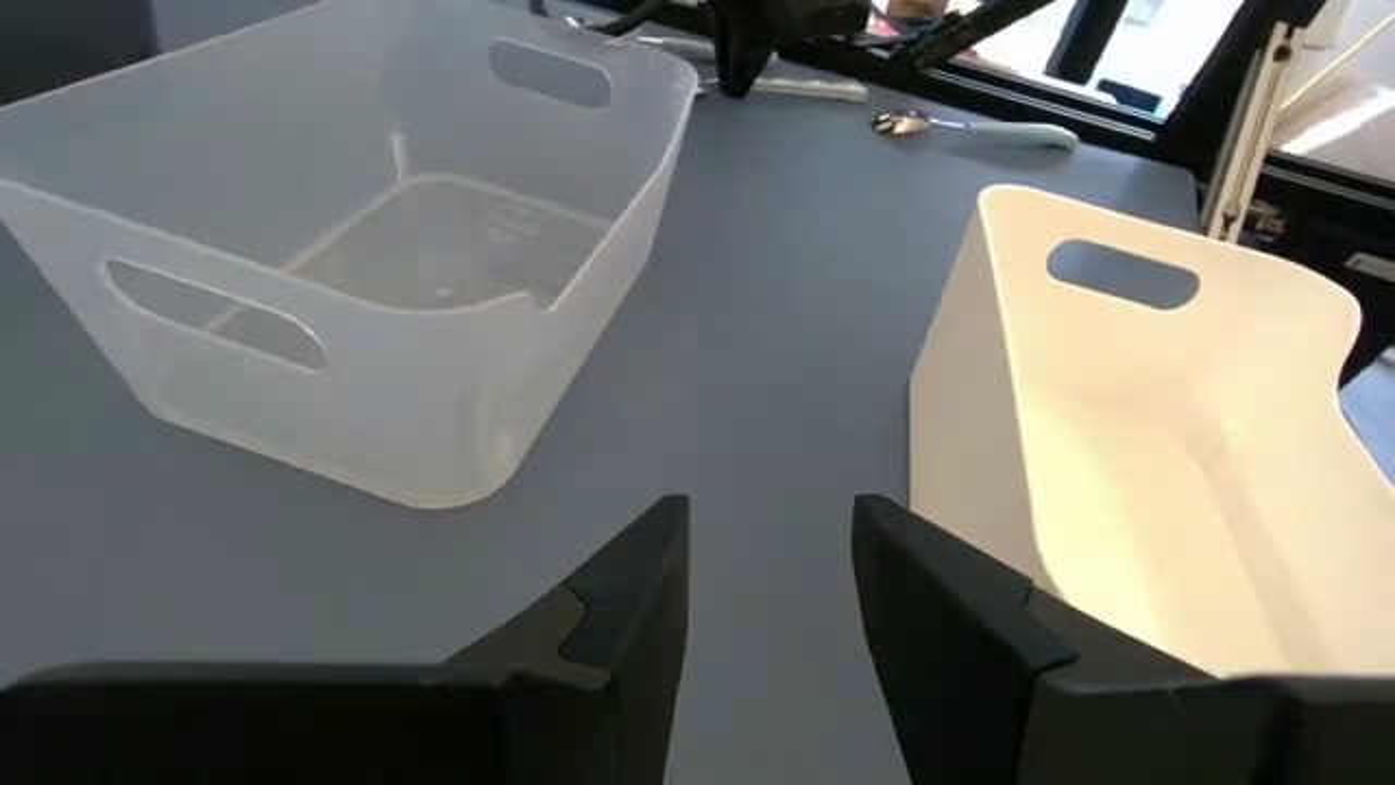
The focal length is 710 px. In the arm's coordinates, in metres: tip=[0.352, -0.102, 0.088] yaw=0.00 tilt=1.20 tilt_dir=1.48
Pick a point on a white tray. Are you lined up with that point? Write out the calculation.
White tray: pixel (1156, 437)
Spot straight below the gripper: (661, 758)
Offset right in the picture ≈ 0.199 m
Offset up in the picture ≈ 0.136 m
Picture right, in the arm's axes = (cos(yaw), sin(yaw)) = (cos(0.00), sin(0.00)) = (1.000, 0.000)
Picture up, in the arm's axes = (-sin(yaw), cos(yaw)) = (0.000, 1.000)
Move = offset right × picture right + offset up × picture up = 0.199 × (1.000, 0.000) + 0.136 × (0.000, 1.000) = (0.199, 0.136) m
Goal = tip + move = (0.352, -0.102) + (0.199, 0.136) = (0.551, 0.034) m
Distance to move = √(0.199² + 0.136²) = 0.241 m
Lined up (within 0.02 m)? 0.241 ≥ 0.02, so no
